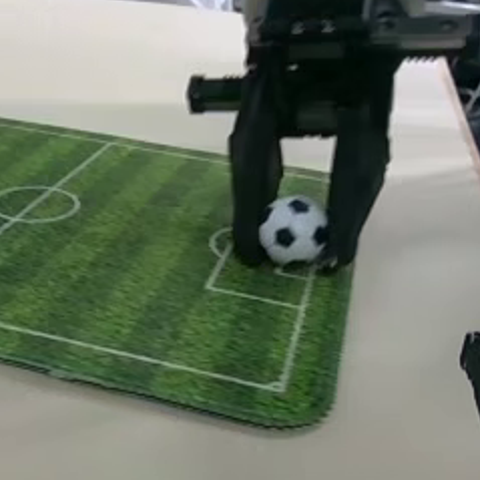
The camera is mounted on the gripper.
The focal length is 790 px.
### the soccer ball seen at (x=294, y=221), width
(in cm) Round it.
Looks like 2 centimeters.

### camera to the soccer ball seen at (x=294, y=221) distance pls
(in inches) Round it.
That's 10 inches.

